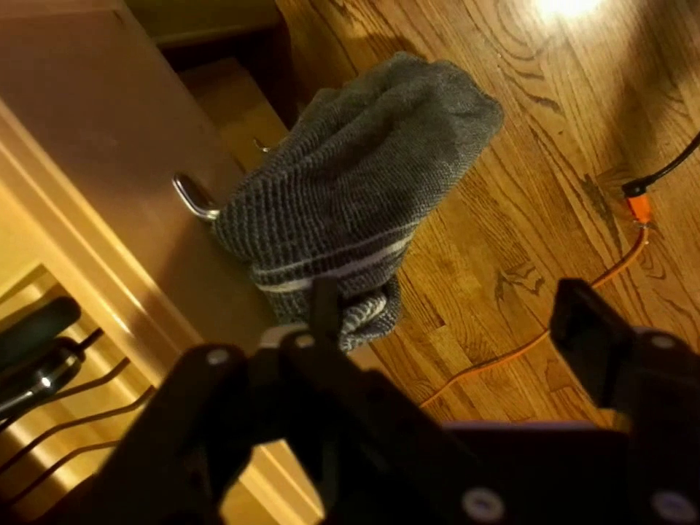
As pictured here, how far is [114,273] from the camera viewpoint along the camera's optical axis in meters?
0.198

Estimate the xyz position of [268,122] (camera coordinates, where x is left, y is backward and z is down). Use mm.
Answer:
(140, -921, -240)

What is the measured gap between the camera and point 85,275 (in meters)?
0.190

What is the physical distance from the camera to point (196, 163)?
0.875 ft

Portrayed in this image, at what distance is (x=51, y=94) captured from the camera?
207 mm

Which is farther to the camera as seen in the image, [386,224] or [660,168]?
[660,168]

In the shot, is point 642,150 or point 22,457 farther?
point 642,150

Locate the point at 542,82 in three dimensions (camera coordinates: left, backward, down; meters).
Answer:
(-0.337, -0.935, -0.314)

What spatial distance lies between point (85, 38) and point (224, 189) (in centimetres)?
9.0

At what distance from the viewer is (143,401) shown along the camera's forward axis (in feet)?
1.035

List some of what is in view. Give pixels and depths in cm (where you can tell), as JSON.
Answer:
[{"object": "hanging grey towel", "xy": [356, 168], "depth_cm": 30.4}, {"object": "orange cord", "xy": [502, 361]}, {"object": "metal handle", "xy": [195, 198], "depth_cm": 24.7}]

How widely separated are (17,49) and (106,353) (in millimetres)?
167

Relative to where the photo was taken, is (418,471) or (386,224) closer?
(418,471)

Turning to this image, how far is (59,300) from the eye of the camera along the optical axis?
275mm

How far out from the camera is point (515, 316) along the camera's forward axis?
1.155 m

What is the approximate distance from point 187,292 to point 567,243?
3.197 feet

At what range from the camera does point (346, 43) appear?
96.9 cm

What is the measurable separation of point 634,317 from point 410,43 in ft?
2.312
